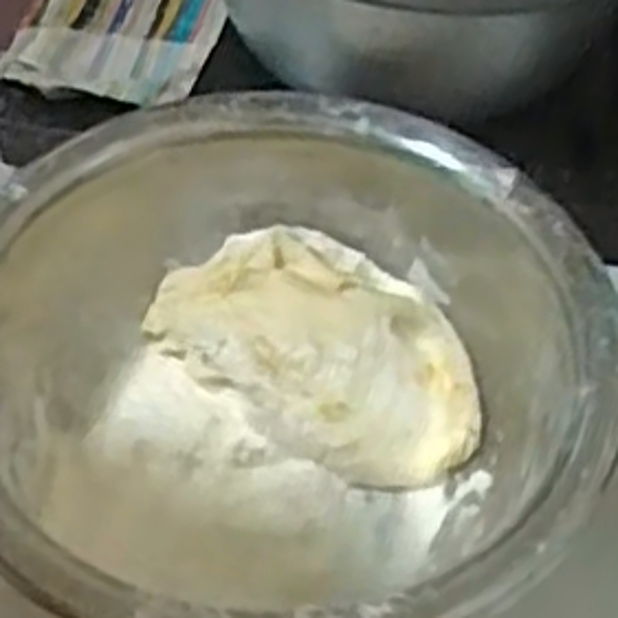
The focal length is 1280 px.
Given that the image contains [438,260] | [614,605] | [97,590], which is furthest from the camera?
[438,260]

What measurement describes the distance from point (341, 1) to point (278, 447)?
0.200 meters

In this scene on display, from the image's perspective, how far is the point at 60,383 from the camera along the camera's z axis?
58.1 centimetres

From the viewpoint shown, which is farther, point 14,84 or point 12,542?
point 14,84

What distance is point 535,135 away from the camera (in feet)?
2.108

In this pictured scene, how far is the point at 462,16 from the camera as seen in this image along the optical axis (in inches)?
21.47

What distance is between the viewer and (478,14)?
543 millimetres

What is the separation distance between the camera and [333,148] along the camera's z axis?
605mm

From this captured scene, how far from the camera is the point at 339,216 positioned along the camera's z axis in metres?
0.628

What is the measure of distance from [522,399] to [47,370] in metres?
0.211

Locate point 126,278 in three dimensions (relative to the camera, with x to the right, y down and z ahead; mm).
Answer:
(-89, -15, 619)

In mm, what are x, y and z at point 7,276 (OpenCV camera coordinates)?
(-133, -15, 556)

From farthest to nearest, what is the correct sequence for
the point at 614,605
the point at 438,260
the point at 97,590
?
the point at 438,260 > the point at 614,605 > the point at 97,590

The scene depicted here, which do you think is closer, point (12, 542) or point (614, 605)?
point (12, 542)

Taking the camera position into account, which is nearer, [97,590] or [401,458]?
[97,590]

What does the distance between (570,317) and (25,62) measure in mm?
318

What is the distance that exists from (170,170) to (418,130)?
0.119 metres

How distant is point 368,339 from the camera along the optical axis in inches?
22.68

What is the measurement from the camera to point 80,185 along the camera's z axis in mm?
561

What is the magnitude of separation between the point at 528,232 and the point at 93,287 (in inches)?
8.09

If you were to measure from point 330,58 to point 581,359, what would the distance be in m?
0.216

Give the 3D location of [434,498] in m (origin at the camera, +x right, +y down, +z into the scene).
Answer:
(0.056, 0.084, 0.577)

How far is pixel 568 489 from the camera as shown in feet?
1.512
